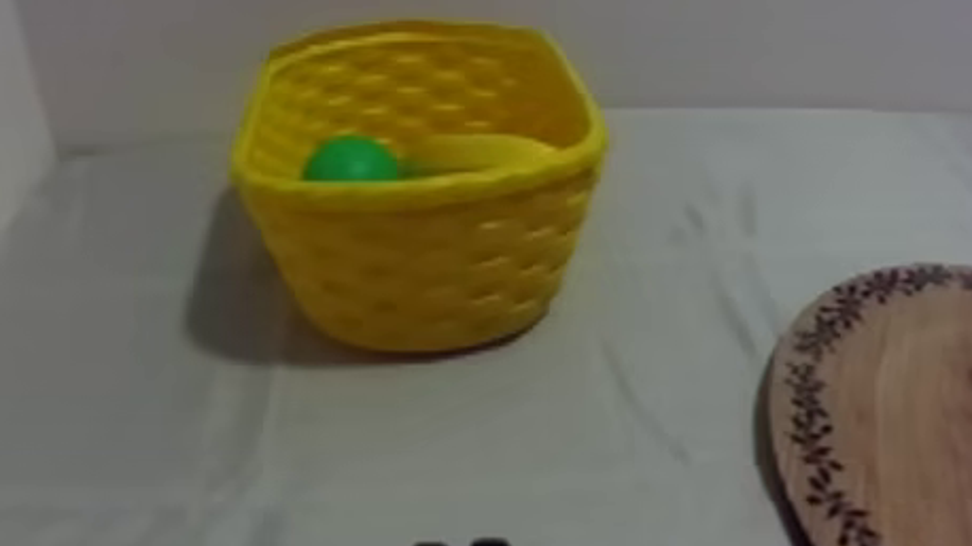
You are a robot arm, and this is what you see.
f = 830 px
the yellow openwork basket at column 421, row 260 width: 169 mm
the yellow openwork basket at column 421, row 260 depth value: 384 mm
